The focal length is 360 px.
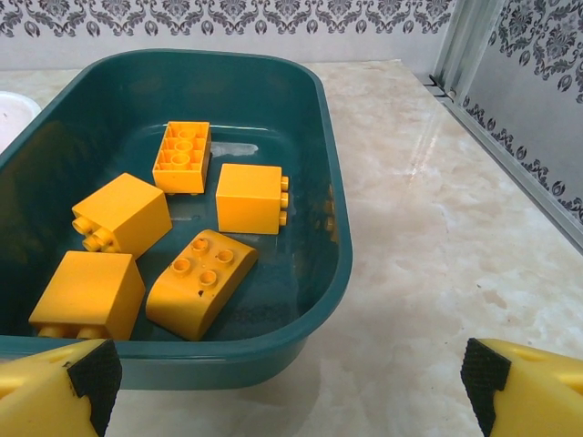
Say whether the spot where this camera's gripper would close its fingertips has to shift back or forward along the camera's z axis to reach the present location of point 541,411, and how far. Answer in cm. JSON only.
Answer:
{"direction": "back", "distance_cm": 2.7}

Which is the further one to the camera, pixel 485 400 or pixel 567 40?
pixel 567 40

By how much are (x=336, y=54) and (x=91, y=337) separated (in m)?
0.416

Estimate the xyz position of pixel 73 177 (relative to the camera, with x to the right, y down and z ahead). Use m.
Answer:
(-0.135, -0.028, 0.219)

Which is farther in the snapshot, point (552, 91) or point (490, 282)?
point (552, 91)

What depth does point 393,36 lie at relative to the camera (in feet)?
1.447

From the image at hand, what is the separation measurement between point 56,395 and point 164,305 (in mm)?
109

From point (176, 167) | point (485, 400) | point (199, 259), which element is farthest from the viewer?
point (176, 167)

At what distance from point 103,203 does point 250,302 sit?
0.099 metres

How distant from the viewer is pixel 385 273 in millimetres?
221

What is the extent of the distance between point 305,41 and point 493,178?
0.883 feet

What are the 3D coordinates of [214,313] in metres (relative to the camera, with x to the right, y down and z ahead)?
(-0.040, 0.047, 0.184)

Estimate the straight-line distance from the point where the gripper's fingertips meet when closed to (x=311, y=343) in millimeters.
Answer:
98

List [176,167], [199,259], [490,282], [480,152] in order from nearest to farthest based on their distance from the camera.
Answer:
[199,259]
[490,282]
[176,167]
[480,152]

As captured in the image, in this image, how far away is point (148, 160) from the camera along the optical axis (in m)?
0.279

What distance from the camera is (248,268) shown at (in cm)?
20.7

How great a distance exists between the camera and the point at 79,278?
0.535 feet

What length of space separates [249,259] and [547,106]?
1.126 ft

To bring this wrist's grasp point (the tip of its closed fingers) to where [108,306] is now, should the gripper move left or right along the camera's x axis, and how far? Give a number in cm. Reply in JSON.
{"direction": "left", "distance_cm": 8.0}

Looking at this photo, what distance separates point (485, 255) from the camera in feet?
0.772

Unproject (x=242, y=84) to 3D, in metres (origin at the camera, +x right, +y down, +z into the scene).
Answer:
(-0.040, -0.112, 0.291)

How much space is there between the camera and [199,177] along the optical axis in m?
0.240

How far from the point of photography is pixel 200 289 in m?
0.180

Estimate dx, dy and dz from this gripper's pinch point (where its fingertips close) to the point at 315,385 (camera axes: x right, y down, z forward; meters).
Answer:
(0.011, 0.043, 0.078)

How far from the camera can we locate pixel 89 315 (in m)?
0.151

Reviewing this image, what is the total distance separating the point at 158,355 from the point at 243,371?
41 millimetres

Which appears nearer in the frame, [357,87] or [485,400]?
[485,400]
